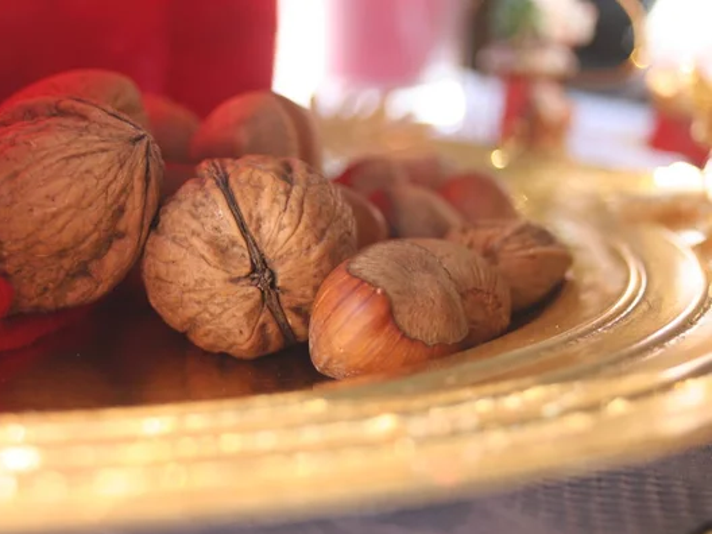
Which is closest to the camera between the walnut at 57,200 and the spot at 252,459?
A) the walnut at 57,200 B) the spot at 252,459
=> B
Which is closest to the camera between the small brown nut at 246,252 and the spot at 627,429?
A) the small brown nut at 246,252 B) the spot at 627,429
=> B
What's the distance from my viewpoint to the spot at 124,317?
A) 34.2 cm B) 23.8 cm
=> B
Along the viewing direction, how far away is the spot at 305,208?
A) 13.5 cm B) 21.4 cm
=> B
